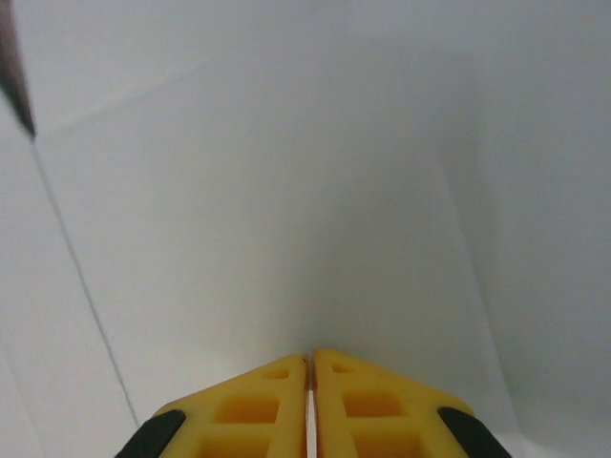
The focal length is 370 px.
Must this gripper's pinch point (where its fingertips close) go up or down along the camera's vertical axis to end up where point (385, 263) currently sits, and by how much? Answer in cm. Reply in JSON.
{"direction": "up", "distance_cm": 2.7}

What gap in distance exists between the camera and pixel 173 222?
0.099 meters

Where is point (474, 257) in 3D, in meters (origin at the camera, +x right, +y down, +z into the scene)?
(0.038, 0.006, 0.083)

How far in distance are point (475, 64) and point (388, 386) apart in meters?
0.069

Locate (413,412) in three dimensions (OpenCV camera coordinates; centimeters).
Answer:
(1.8, 3.1, 6.2)

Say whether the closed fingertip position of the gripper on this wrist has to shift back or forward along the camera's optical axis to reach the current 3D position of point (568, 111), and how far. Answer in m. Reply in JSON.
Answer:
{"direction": "back", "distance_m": 0.017}

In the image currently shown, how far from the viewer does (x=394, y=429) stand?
0.191 ft

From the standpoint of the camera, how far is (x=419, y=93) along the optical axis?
81 millimetres

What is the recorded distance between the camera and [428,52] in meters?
0.080

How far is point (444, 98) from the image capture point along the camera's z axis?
8.0 cm

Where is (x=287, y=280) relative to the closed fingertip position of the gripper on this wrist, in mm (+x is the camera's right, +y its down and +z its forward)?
(-6, -23, 1)

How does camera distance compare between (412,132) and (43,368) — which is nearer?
(412,132)

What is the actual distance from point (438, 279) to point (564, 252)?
0.027 metres

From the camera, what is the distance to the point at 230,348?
0.100 meters

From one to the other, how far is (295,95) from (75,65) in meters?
0.062

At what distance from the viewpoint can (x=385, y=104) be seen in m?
0.083

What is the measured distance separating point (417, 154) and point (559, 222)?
0.110 feet

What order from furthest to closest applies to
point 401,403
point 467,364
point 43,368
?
point 43,368
point 467,364
point 401,403

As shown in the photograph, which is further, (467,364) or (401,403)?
(467,364)

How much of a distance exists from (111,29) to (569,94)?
10.9cm

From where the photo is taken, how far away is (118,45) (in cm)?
9.6

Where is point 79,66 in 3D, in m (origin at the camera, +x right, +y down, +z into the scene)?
(-0.061, -0.044, 0.099)

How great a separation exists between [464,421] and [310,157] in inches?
2.40

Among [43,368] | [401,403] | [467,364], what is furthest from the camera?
[43,368]

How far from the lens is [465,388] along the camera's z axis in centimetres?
8.8

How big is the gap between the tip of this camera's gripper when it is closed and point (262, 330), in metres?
0.016
